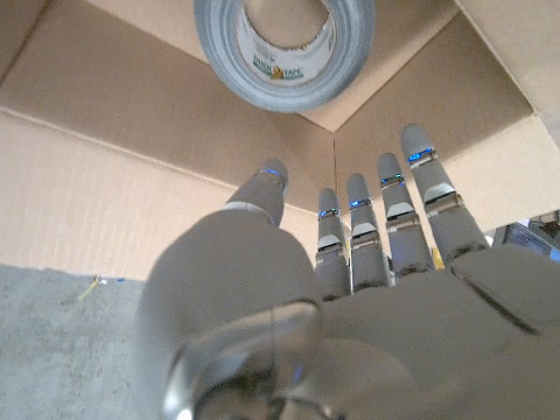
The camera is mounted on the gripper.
In this image, the depth of pixel [338, 117] is roughly 13 in.
Looking at pixel [187, 41] and the box at [84, 175], the camera sits closer to the box at [84, 175].
Measured from the camera, pixel [502, 211] is 9 in away.
Along the camera's viewing axis, pixel [448, 146] is 8 in out.
A straight line from pixel [187, 41] to the box at [84, 175] would be 6 in long.
The camera sees pixel [16, 335] at a depth of 25 in.
Of the pair pixel [516, 111] and pixel [30, 361], the one farther out is pixel [30, 361].
